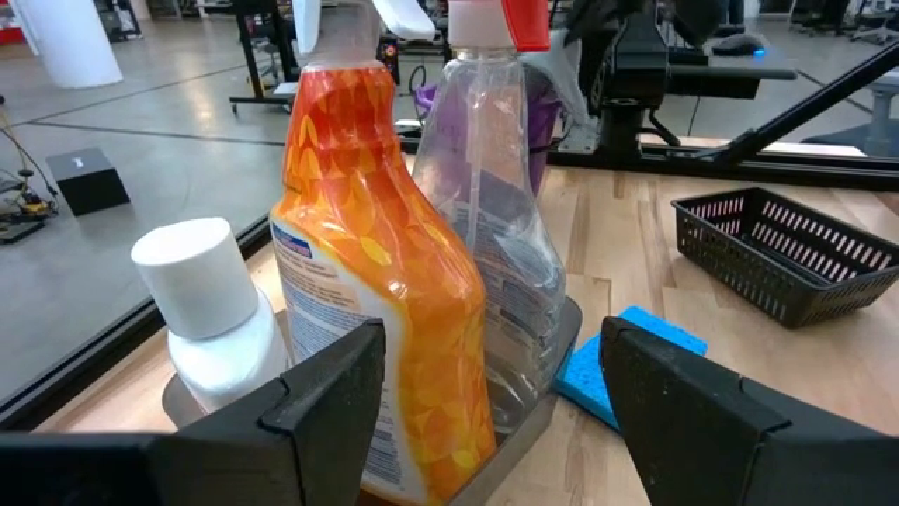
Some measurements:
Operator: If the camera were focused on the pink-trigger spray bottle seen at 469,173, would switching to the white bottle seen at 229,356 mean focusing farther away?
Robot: no
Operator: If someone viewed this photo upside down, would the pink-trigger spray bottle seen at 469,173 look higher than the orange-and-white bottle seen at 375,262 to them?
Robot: no
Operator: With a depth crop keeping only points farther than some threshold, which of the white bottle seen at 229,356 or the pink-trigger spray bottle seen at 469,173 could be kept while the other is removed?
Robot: the pink-trigger spray bottle
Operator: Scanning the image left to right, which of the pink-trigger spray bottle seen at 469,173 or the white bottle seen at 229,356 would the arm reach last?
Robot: the pink-trigger spray bottle
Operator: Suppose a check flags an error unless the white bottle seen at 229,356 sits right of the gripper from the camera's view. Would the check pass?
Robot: no
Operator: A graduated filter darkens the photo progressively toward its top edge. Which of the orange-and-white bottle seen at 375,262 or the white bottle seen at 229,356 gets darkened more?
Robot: the orange-and-white bottle
